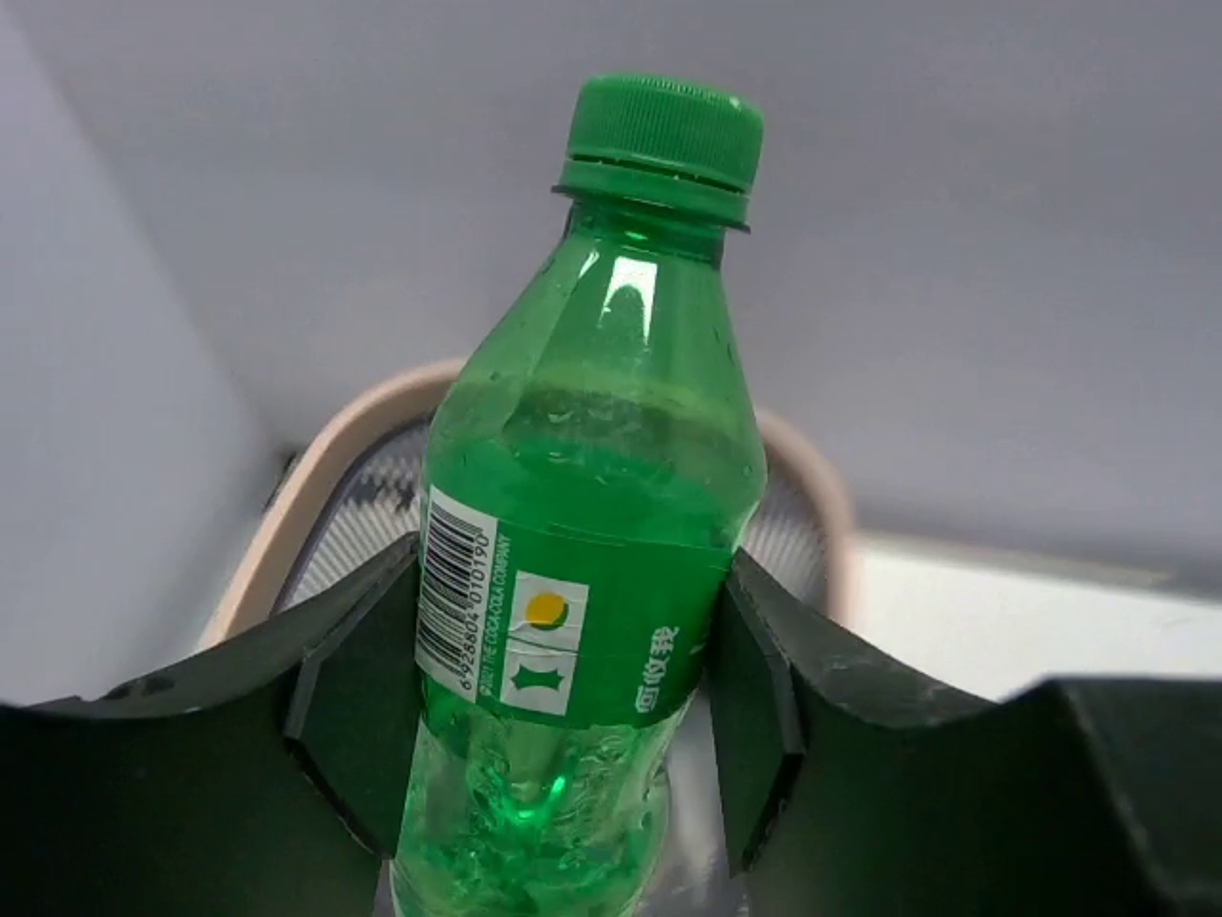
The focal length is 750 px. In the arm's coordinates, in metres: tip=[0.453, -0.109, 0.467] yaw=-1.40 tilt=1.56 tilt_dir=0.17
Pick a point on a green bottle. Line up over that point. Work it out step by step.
Green bottle: at (581, 553)
Where the gripper would land: (569, 550)
Error right in the image ≈ 0.003 m
Error up in the image ≈ -0.024 m
Image right, in the arm's axes = (cos(yaw), sin(yaw)) = (cos(-1.40), sin(-1.40)) = (0.170, -0.985)
Image up, in the arm's axes = (-sin(yaw), cos(yaw)) = (0.985, 0.170)
Move = error right * image right + error up * image up = 0.003 * (0.170, -0.985) + (-0.024) * (0.985, 0.170) = (-0.023, -0.007) m
Goal = tip + move = (0.453, -0.109) + (-0.023, -0.007) = (0.430, -0.116) m
Distance to move = sqrt((-0.023)^2 + (-0.007)^2) = 0.024 m
Lined up already (within 0.02 m)? 0.024 >= 0.02, so no
